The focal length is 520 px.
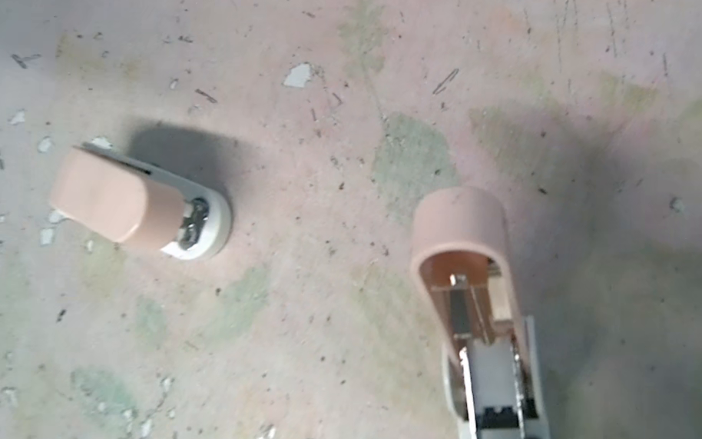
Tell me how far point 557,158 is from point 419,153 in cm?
4.9

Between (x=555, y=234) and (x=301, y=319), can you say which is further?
(x=301, y=319)

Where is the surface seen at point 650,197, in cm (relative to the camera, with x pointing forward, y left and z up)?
(15.9, -9.8, 0.7)

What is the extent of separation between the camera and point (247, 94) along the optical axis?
22.0 cm

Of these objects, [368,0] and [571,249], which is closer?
[571,249]

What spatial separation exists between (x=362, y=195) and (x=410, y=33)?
0.204 ft

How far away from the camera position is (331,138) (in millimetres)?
203

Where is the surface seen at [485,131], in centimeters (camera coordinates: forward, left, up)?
(18.1, -4.9, 3.0)

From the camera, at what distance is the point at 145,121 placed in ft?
0.778

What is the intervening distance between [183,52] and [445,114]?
123mm

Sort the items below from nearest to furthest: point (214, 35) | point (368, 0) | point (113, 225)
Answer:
point (113, 225) < point (368, 0) < point (214, 35)

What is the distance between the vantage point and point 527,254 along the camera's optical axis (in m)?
0.171

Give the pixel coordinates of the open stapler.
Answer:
(492, 390)

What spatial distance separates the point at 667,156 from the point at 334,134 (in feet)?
0.389

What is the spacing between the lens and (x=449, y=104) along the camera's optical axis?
0.187 m

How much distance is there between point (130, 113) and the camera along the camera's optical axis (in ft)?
0.789

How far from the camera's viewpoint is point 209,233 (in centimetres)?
20.8

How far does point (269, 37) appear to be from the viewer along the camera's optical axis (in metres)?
0.220
